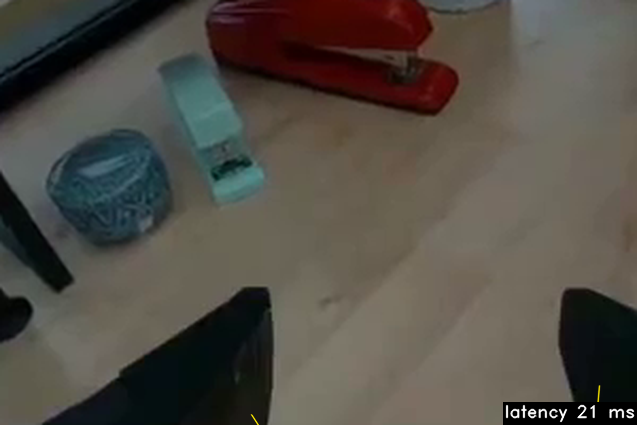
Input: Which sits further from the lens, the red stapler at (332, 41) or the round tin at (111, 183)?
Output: red stapler
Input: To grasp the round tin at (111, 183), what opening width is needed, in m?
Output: 0.060
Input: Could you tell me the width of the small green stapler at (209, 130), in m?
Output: 0.030
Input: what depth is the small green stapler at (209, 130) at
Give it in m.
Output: 0.374
